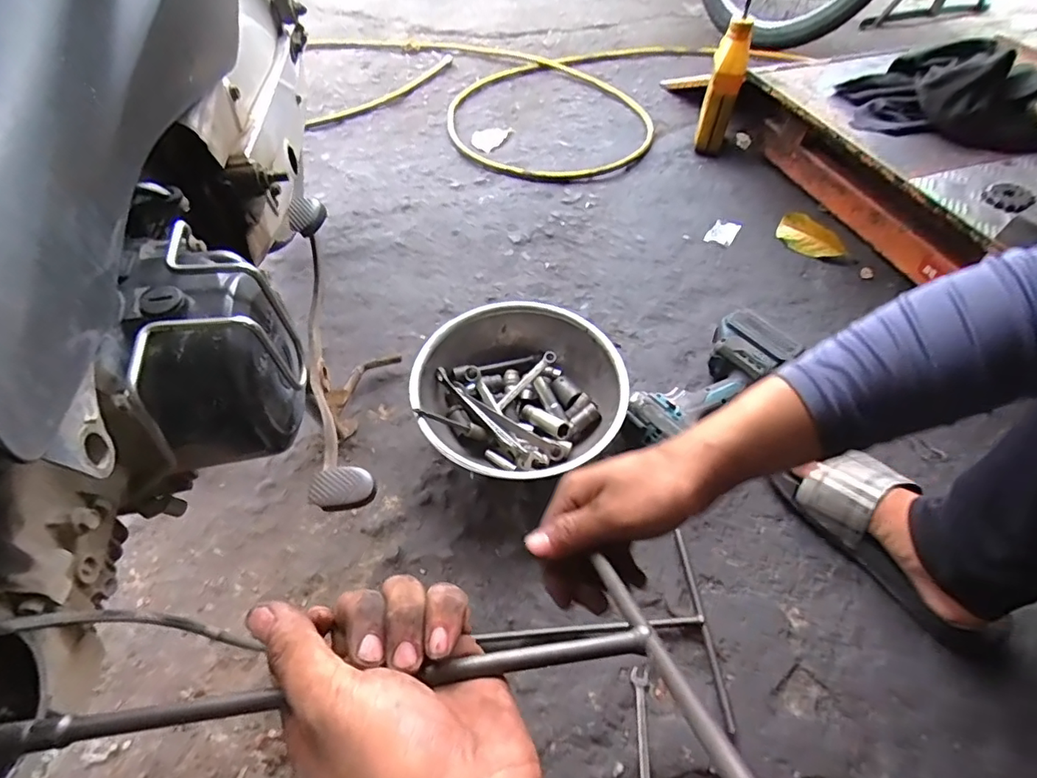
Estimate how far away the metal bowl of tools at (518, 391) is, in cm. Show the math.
Edges: (408, 391), (630, 391)
Actual size ≈ 29.1 cm
Size in the image = 630 − 408 = 222 px
Focal length ≈ 520 px
Distance from the camera = focal length × actual size / size in the image = 520 × 29.1 / 222 = 68.2 cm
